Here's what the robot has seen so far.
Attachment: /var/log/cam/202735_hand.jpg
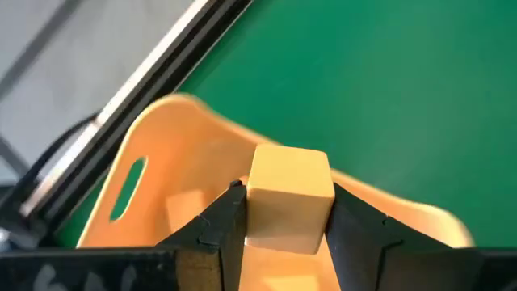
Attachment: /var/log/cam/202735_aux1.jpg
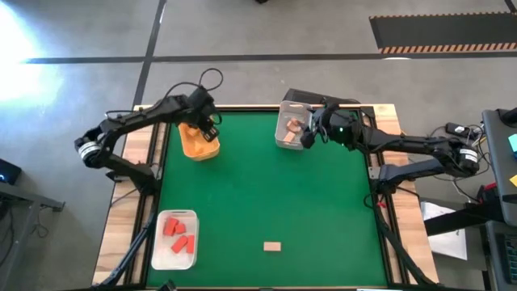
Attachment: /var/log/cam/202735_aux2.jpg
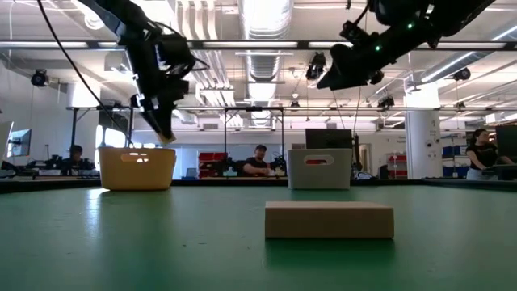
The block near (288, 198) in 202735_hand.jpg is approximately 3cm in width.
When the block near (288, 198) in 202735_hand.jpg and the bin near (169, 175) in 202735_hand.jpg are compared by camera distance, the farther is the bin.
